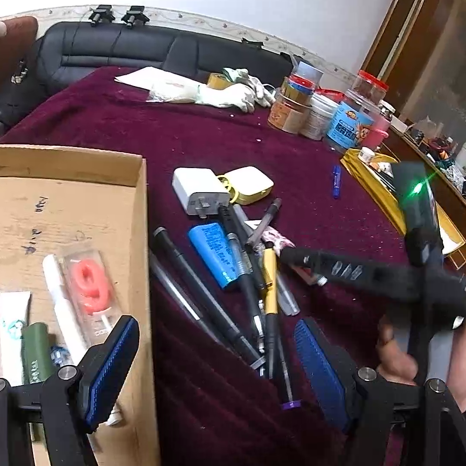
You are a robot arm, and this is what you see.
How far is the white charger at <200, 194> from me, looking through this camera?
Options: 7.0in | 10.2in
10.2in
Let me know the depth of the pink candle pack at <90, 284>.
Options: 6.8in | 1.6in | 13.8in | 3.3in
6.8in
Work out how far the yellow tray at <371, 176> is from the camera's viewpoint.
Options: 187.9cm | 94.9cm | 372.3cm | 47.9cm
47.9cm
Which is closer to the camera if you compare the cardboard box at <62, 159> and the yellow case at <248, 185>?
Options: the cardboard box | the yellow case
the cardboard box
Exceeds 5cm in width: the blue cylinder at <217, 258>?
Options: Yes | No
No
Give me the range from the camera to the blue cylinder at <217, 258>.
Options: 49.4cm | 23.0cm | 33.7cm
23.0cm
